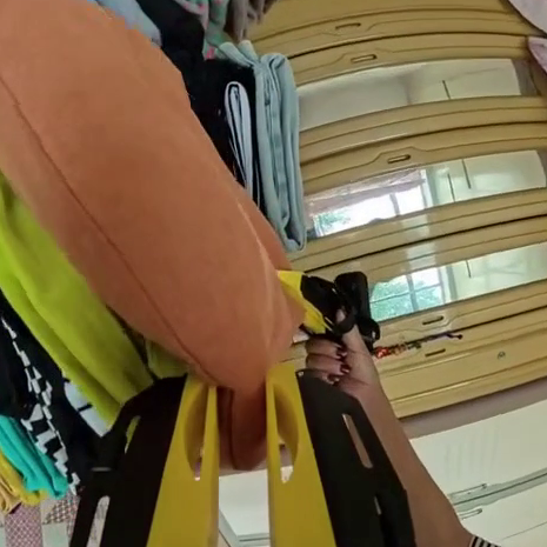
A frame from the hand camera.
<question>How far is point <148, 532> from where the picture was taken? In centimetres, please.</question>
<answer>It's roughly 5 cm from the lens.</answer>
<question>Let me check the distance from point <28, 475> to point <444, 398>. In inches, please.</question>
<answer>Straight line: 75 in.</answer>
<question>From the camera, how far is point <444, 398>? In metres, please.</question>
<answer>1.61 m.</answer>
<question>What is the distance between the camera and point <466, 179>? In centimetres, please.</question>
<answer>Roughly 142 cm from the viewpoint.</answer>
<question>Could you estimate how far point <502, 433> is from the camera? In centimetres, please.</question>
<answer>The depth is 151 cm.</answer>
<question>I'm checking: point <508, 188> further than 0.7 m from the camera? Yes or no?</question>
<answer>Yes.</answer>
